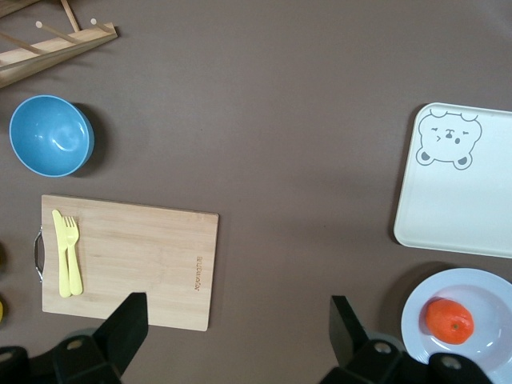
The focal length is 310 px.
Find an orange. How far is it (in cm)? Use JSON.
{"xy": [449, 320], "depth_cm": 56.9}
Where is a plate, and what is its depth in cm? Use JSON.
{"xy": [478, 290], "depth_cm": 59.4}
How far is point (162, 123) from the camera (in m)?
0.559
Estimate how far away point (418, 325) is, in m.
0.608
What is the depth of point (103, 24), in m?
0.507
